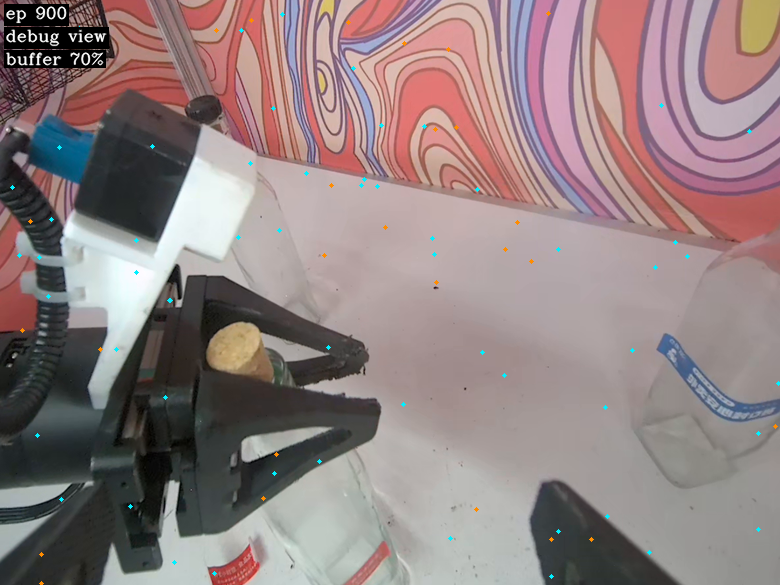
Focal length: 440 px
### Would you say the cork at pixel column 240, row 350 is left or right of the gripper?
left

